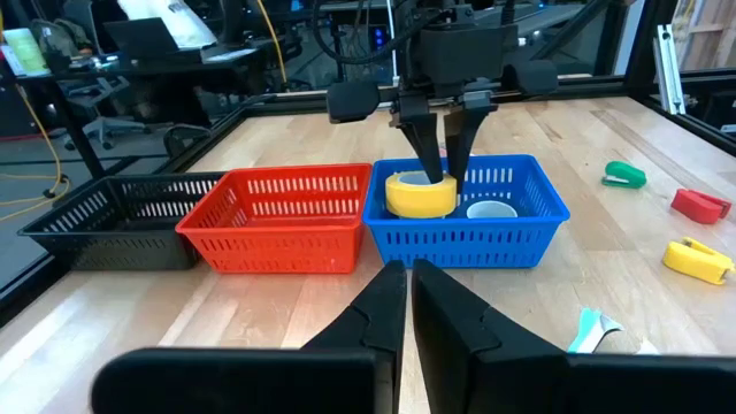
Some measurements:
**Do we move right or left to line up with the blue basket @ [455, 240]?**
Right.

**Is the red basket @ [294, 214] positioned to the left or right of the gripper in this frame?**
Left.

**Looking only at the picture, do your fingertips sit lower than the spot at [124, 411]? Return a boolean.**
False.

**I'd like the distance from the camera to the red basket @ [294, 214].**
Roughly 0.405 meters.

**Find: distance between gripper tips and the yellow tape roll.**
Roughly 0.209 meters.

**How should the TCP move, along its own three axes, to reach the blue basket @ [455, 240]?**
Right 0.055 meters, down 0.066 meters, forward 0.170 meters.

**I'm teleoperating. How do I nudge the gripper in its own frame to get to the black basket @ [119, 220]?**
Left 0.298 meters, down 0.097 meters, forward 0.292 meters.

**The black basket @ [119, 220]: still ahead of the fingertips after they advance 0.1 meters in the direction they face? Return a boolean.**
True

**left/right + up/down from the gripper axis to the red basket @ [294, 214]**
Left 0.094 meters, down 0.086 meters.

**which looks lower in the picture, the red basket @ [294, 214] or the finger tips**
The finger tips.

